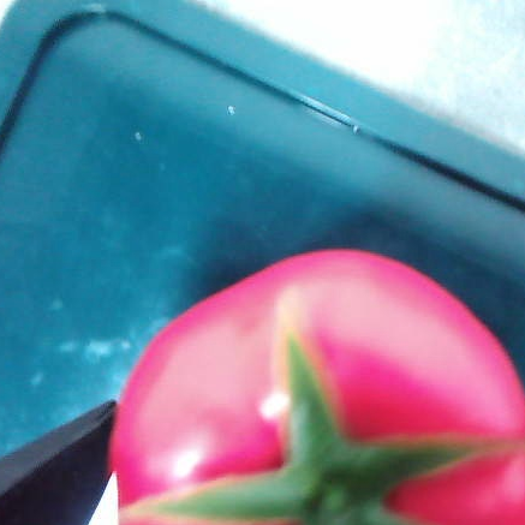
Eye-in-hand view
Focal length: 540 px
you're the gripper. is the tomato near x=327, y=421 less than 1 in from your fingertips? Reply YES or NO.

NO

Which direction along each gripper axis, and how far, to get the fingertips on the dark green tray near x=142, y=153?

left by 1.9 in; up by 2.1 in; forward by 1.6 in

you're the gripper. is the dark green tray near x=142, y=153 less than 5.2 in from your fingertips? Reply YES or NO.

YES

